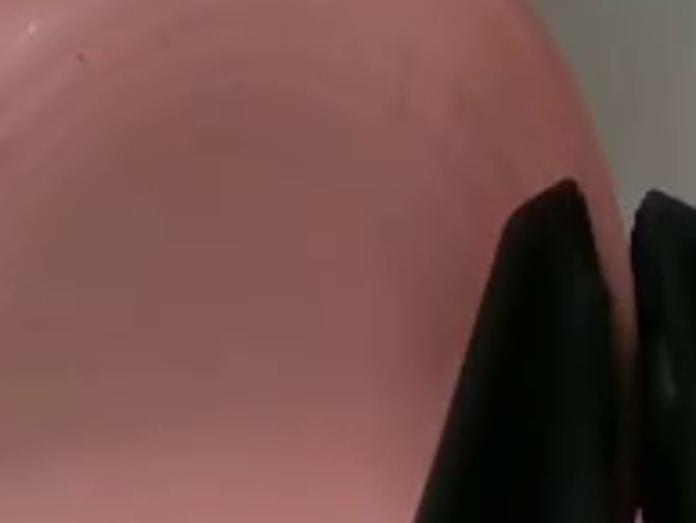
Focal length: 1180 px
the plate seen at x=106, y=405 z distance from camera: 0.173 m
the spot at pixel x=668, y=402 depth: 0.093 m
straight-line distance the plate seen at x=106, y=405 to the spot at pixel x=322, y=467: 0.038 m
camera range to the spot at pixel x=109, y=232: 0.178 m
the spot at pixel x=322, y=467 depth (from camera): 0.151 m
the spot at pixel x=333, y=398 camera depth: 0.152 m
